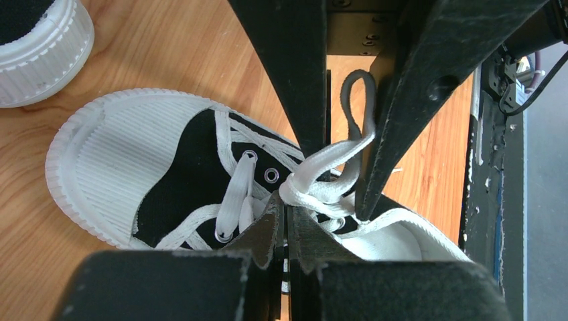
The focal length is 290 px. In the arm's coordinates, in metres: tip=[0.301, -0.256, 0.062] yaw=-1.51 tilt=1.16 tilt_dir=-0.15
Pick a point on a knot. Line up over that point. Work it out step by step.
Knot: at (295, 192)
Spot straight below the gripper: (286, 197)
Error right in the image ≈ -0.013 m, ignoring height (the point only appears right of the landing spot because of the viewpoint)
Error up in the image ≈ -0.002 m
Image right, in the arm's axes = (cos(yaw), sin(yaw)) = (cos(-1.51), sin(-1.51)) = (0.061, -0.998)
Image up, in the arm's axes = (-sin(yaw), cos(yaw)) = (0.998, 0.061)
Move = error right * image right + error up * image up = -0.013 * (0.061, -0.998) + (-0.002) * (0.998, 0.061) = (-0.003, 0.013) m
Goal = tip + move = (0.301, -0.256) + (-0.003, 0.013) = (0.298, -0.243) m
Distance to move = sqrt((-0.003)^2 + 0.013^2) = 0.013 m
Lined up before moving (within 0.02 m)? 0.013 < 0.02, so yes
